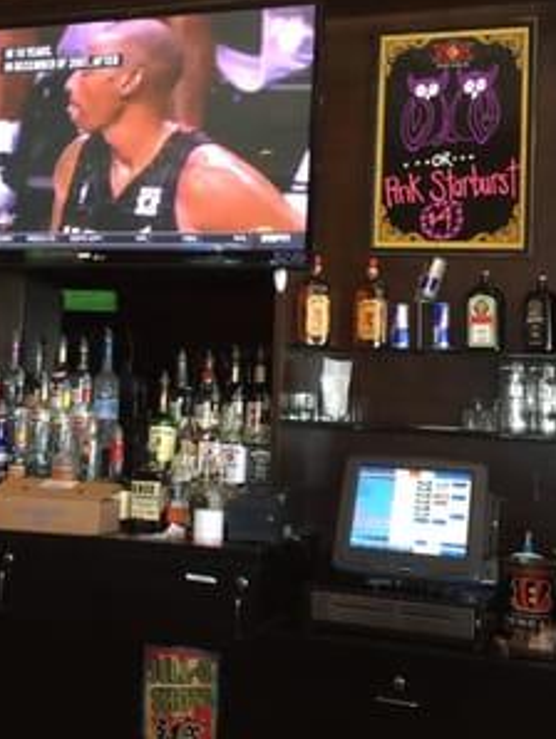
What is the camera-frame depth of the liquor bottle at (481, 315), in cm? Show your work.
Edge pixels: (485, 270), (482, 349)
Physical size parallel to the image plane ≈ 22.1 cm
Size in the image = √((485 - 482)² + (349 - 270)²) = 79 px
Focal length ≈ 1140 px
Distance = focal length × physical size / size in the image = 1140 × 22.1 / 79 = 318.9 cm
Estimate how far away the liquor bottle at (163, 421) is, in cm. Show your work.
Edge pixels: (166, 372), (159, 471)
Physical size parallel to the image plane ≈ 28.9 cm
Size in the image = √((166 - 159)² + (471 - 372)²) = 99 px
Distance = focal length × physical size / size in the image = 1140 × 28.9 / 99 = 332.8 cm
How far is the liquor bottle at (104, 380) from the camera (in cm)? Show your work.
Edge pixels: (106, 327), (106, 422)
Physical size parallel to the image plane ≈ 29.6 cm
Size in the image = 422 - 327 = 95 px
Distance = focal length × physical size / size in the image = 1140 × 29.6 / 95 = 355.2 cm
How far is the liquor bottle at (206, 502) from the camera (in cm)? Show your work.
Edge pixels: (213, 467), (210, 547)
Physical size parallel to the image plane ≈ 21.1 cm
Size in the image = √((213 - 210)² + (547 - 467)²) = 80 px
Distance = focal length × physical size / size in the image = 1140 × 21.1 / 80 = 300.7 cm
